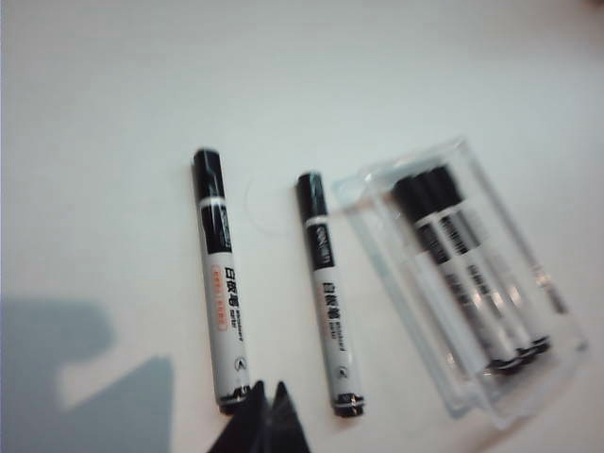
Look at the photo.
Tell me the distance from the camera to the marker located at column 346, row 400. Reply in plain English.
Answer:
The camera is 0.224 meters from the marker located at column 346, row 400.
Side offset from my fingertips to the marker located at column 346, row 400? Reply in plain English.
Answer:
Around 0.028 meters to the right.
does the black cap located at column 311, row 198 fall within 0.099 meters of gripper tips
Answer yes or no.
Answer:
No
Report the marker located at column 346, row 400's offset above or below the gripper's aim line in the tool frame. Reply in plain English.
Answer:
It's 0.108 meters down.
